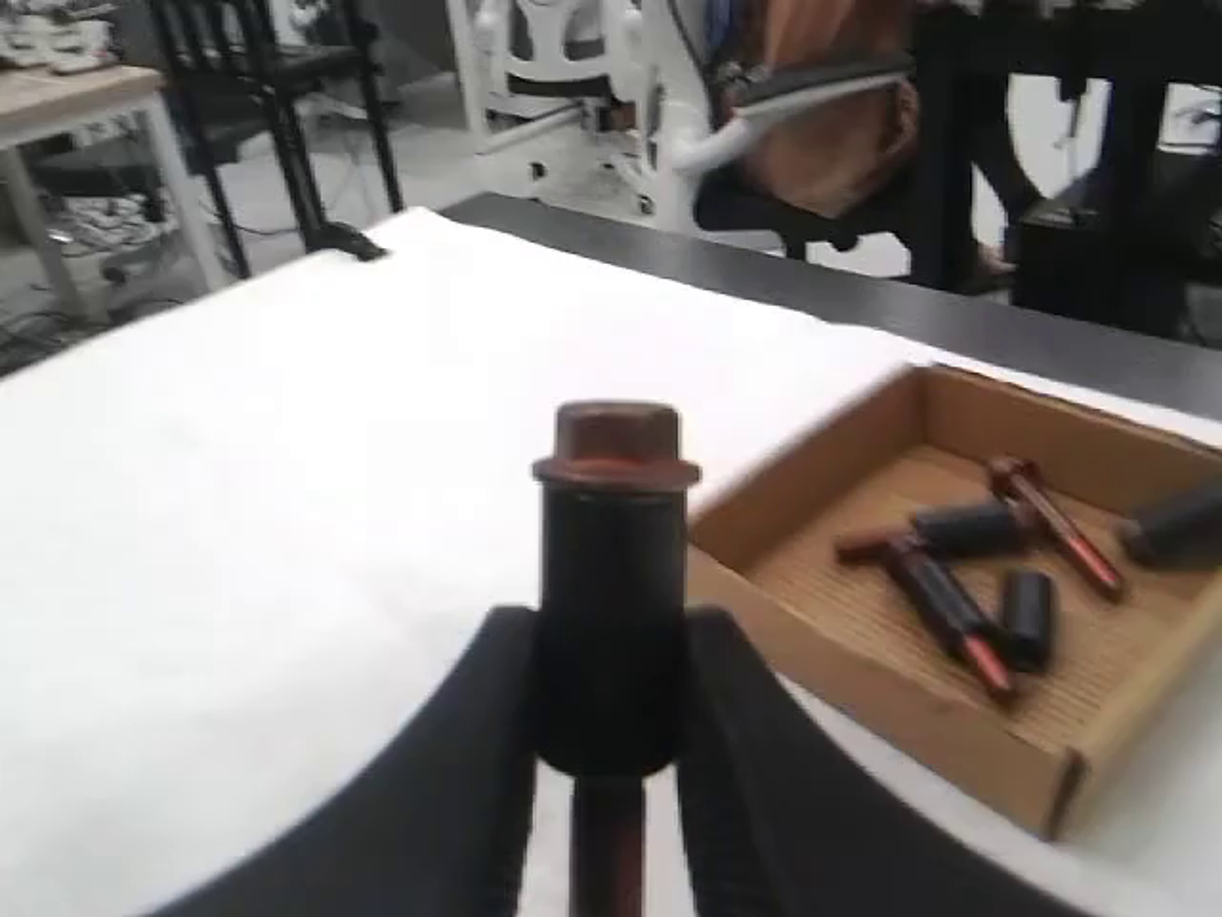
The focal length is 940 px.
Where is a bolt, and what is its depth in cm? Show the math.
Location: (1012, 476)
Opposite edges: (994, 459), (1125, 584)
Size in pixels = √((1125 − 994)² + (584 − 459)²) = 181 px
True size ≈ 7.2 cm
Depth = focal length × true size ÷ size in pixels = 940 × 7.2 ÷ 181 = 37.4 cm
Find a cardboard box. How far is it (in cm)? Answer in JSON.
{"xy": [905, 449], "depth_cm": 42.0}
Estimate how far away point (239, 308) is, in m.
0.67
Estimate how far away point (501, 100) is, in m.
3.40
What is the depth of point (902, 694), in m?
0.28
